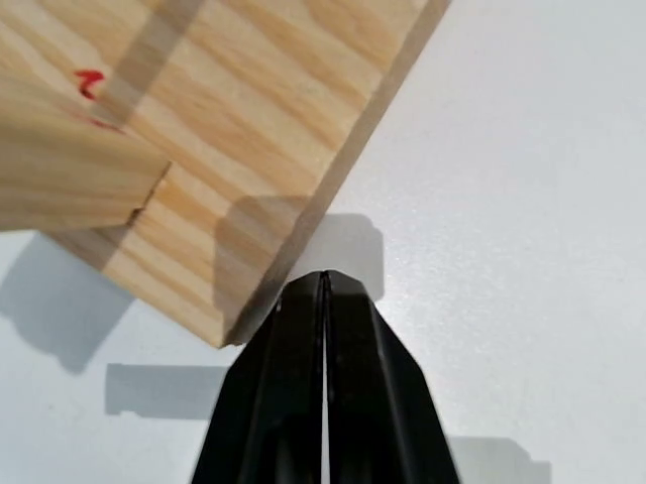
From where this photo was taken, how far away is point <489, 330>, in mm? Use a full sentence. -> From where the picture was taken, point <489, 330> is about 91 millimetres away.
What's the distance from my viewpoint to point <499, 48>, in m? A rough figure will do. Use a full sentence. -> Measured from the camera, point <499, 48> is 0.10 metres away.
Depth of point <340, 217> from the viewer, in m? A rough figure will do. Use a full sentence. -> From the viewpoint of this photo, point <340, 217> is 0.10 metres away.
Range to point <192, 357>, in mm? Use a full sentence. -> Point <192, 357> appears at a camera distance of 104 millimetres.
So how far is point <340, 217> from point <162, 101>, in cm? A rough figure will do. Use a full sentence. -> Point <340, 217> and point <162, 101> are 6 centimetres apart.
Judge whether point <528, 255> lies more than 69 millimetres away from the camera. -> yep
